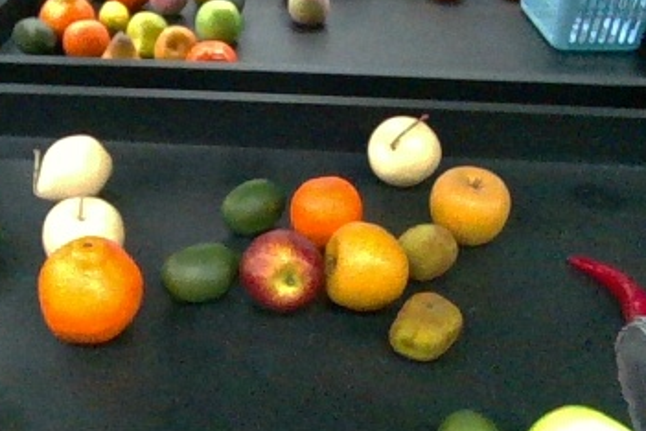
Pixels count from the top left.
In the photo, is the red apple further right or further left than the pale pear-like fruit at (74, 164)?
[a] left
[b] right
[b] right
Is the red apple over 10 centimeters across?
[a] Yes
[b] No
[b] No
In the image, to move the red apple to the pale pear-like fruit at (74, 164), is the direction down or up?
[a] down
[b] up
[b] up
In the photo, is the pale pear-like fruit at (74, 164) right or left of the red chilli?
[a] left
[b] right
[a] left
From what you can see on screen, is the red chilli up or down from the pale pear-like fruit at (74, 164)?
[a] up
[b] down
[b] down
